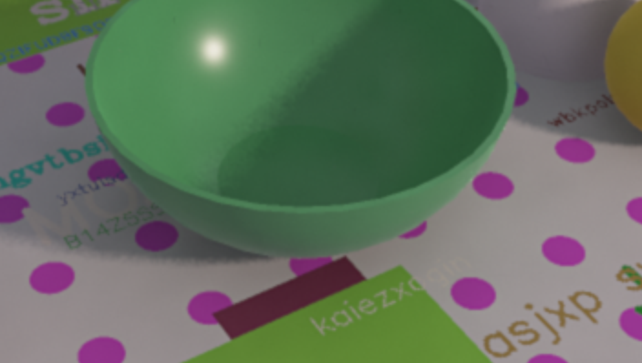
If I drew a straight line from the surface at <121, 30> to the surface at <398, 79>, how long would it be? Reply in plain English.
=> distance from the surface at <121, 30> to the surface at <398, 79> is roughly 122 millimeters
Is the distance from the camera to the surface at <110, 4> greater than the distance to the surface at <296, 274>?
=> yes
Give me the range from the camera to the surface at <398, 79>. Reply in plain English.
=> The camera sees the surface at <398, 79> at a depth of 576 millimeters.
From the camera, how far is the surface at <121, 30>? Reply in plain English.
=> The surface at <121, 30> has a depth from the camera of 539 millimeters.
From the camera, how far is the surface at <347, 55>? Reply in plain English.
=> Relative to the camera, the surface at <347, 55> sits at a depth of 586 millimeters.
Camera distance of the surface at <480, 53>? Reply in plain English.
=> The surface at <480, 53> is at a depth of 543 millimeters.
